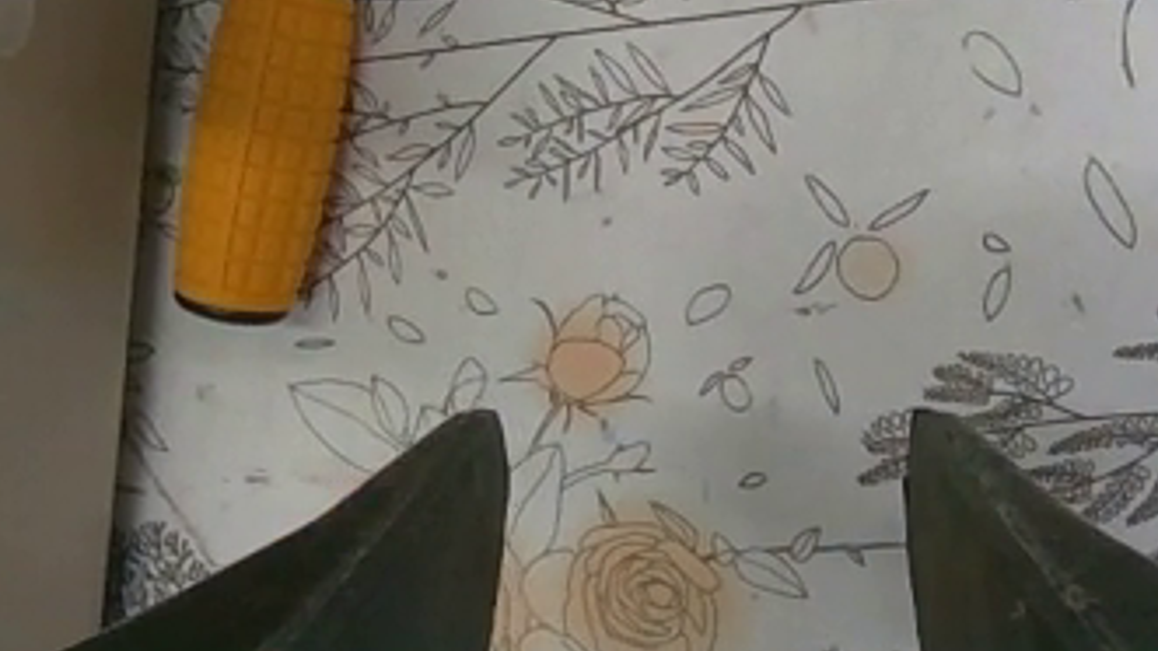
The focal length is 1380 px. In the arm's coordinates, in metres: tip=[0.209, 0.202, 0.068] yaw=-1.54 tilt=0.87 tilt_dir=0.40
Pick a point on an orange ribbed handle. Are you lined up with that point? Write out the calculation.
Orange ribbed handle: pixel (274, 89)
Where the gripper would land, going straight down: (857, 379)
Gap right in the picture ≈ -0.088 m
Gap up in the picture ≈ 0.043 m
Picture right, in the arm's axes = (cos(yaw), sin(yaw)) = (cos(-1.54), sin(-1.54)) = (0.031, -1.000)
Picture up, in the arm's axes = (-sin(yaw), cos(yaw)) = (1.000, 0.031)
Move = gap right * picture right + gap up * picture up = -0.088 * (0.031, -1.000) + 0.043 * (1.000, 0.031) = (0.040, 0.089) m
Target = tip + move = (0.209, 0.202) + (0.040, 0.089) = (0.249, 0.291) m
Length of the move = sqrt(0.040^2 + 0.089^2) = 0.098 m
Lined up (within 0.02 m)? 0.098 >= 0.02, so no
